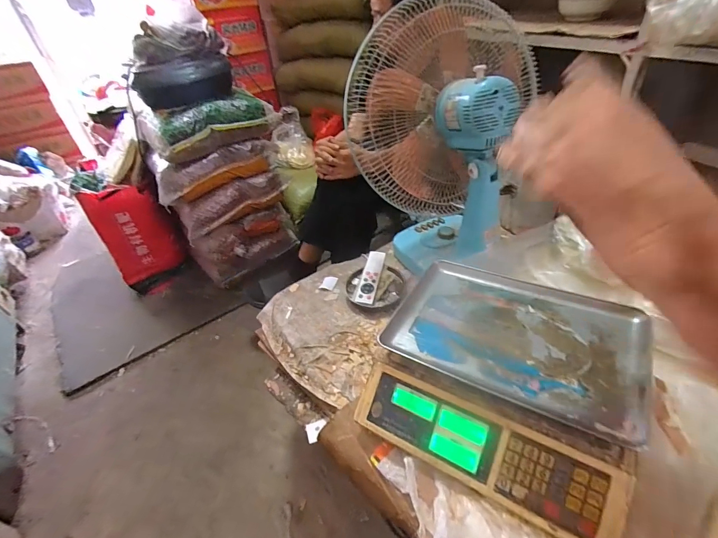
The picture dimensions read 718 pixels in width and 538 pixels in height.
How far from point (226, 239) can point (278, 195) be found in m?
0.279

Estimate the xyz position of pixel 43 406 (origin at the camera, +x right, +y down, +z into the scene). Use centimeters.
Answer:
(-108.5, 47.4, 121.4)

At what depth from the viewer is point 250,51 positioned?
1879 millimetres

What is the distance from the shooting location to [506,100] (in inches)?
22.33

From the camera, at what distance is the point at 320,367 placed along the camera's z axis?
66.9 centimetres

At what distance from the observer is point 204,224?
1.349 m

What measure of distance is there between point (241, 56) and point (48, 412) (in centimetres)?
179.1

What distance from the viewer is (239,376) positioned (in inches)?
45.65

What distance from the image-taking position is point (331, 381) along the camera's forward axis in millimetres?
644

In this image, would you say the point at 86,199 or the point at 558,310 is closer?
the point at 558,310

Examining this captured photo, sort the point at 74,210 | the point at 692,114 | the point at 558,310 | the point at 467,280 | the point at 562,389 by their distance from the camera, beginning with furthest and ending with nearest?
the point at 74,210
the point at 692,114
the point at 467,280
the point at 558,310
the point at 562,389

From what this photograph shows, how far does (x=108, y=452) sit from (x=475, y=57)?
1.293 metres

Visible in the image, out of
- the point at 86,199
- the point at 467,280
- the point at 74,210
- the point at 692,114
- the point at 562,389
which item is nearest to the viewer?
the point at 562,389

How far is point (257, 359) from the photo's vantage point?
1233mm

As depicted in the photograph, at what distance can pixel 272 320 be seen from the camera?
0.771 meters

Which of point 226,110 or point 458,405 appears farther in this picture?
point 226,110

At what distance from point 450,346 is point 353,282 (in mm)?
325

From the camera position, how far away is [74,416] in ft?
3.827

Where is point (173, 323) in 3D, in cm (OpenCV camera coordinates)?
(-76.6, 22.4, 145.6)

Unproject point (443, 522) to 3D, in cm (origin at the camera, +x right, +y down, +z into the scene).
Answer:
(10.4, 31.5, 44.0)

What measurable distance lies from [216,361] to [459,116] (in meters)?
1.083

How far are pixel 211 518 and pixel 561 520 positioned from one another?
2.442ft

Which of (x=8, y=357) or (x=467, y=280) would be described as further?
(x=8, y=357)
